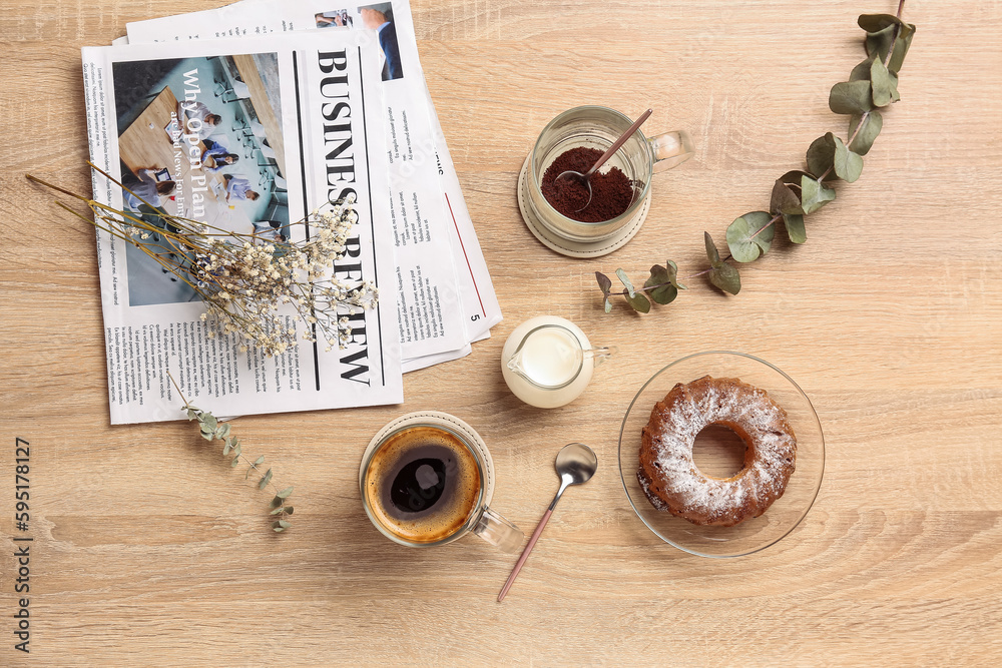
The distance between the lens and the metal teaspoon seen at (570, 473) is 24.6 inches.
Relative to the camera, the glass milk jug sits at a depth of 23.6 inches.
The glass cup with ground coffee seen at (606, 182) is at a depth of 24.1 inches.
